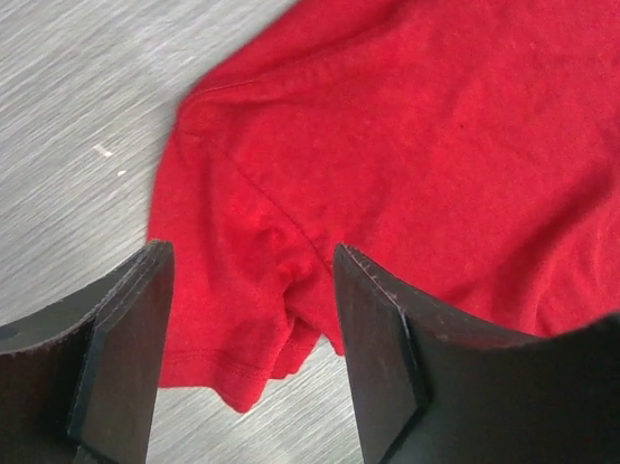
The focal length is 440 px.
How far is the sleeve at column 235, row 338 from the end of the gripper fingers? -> 17.0 centimetres
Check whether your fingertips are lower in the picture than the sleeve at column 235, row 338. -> no
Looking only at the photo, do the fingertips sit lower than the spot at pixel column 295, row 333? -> no
